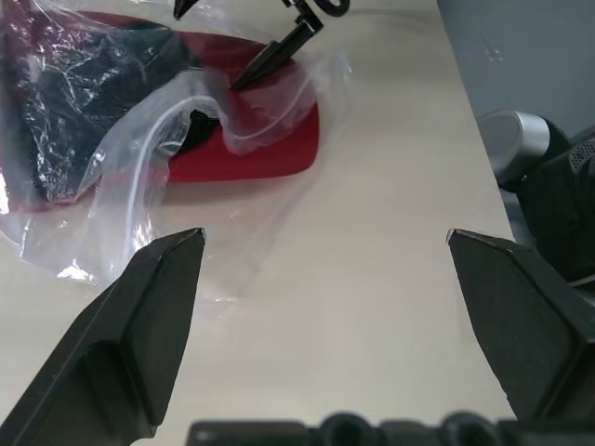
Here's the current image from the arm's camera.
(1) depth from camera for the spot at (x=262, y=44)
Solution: 30.1cm
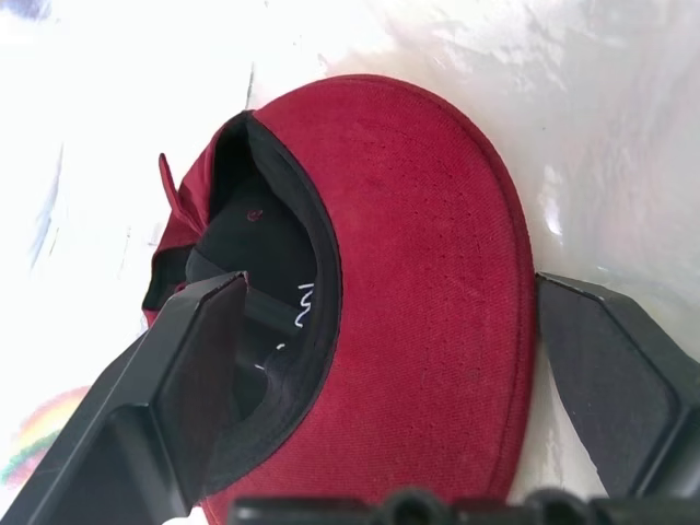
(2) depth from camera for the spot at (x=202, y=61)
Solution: 27.9cm
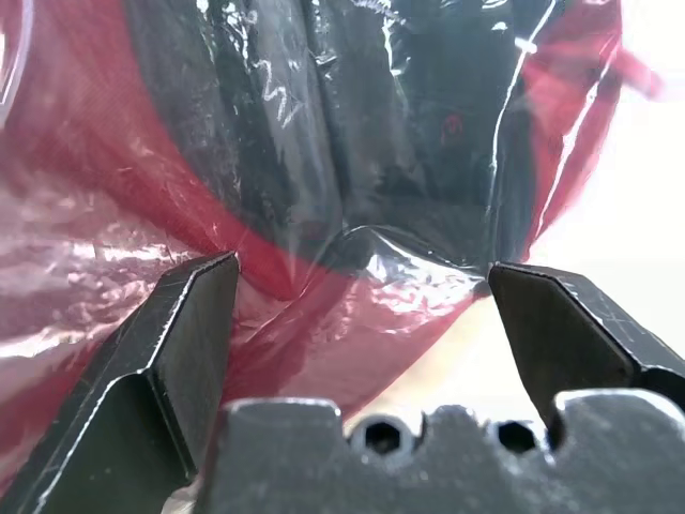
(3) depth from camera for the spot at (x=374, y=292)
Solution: 13.0cm
